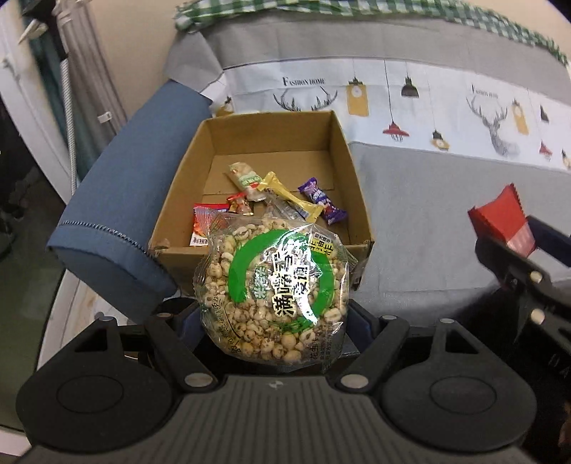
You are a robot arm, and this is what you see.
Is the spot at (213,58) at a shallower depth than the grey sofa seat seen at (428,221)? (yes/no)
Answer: no
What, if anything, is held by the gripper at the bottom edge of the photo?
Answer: The gripper is holding a clear, rounded bag of tan, nut-like pieces with a green ring on its label.
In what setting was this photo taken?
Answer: The photo shows an indoor setting with a sofa that has a grey covering.
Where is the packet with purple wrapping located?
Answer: Inside the open cardboard box.
